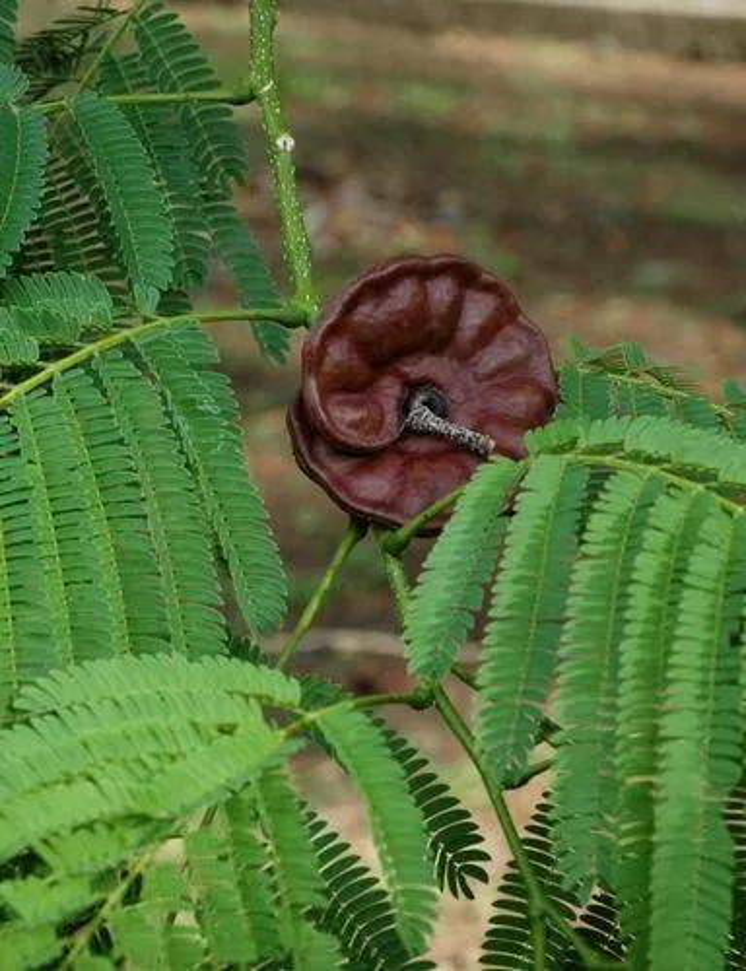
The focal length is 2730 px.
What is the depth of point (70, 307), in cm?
73.7
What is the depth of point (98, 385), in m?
0.728
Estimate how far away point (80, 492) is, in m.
0.690
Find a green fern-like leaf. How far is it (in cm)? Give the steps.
Position in the image: (647, 696)
Endpoints: (632, 964), (667, 494)
Apparent size = √((667 - 632)² + (964 - 494)²) = 471 px
True size ≈ 10.8 cm
Depth = focal length × true size / apparent size = 2730 × 10.8 / 471 = 62.6 cm
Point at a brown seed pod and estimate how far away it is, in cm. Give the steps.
Position in the image: (416, 385)
Endpoints: (319, 482), (511, 294)
Apparent size = √((511 - 319)² + (482 - 294)²) = 269 px
True size ≈ 7.4 cm
Depth = focal length × true size / apparent size = 2730 × 7.4 / 269 = 75.1 cm
